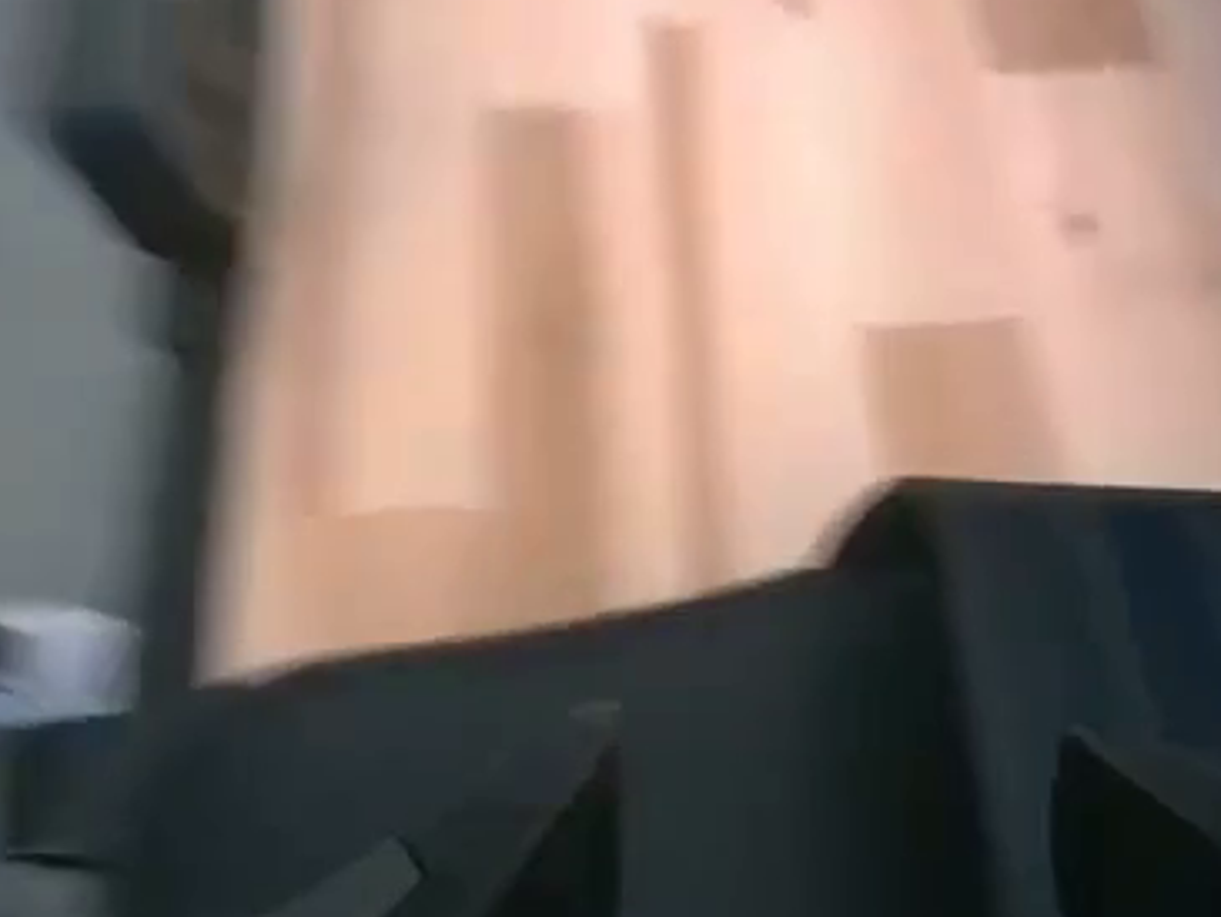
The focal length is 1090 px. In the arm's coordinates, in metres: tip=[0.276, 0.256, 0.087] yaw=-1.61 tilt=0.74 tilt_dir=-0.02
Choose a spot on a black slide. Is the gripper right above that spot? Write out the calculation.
Black slide: pixel (1001, 751)
Spot straight below the gripper: (802, 835)
Offset right in the picture ≈ 0.026 m
Offset up in the picture ≈ 0.006 m
Picture right, in the arm's axes = (cos(yaw), sin(yaw)) = (cos(-1.61), sin(-1.61)) = (-0.039, -0.999)
Picture up, in the arm's axes = (-sin(yaw), cos(yaw)) = (0.999, -0.039)
Move = offset right * picture right + offset up * picture up = 0.026 * (-0.039, -0.999) + 0.006 * (0.999, -0.039) = (0.005, -0.026) m
New position = tip + move = (0.276, 0.256) + (0.005, -0.026) = (0.281, 0.230) m
Length of the move = sqrt(0.005^2 + (-0.026)^2) = 0.026 m
Lined up (within 0.02 m)? 0.026 >= 0.02, so no
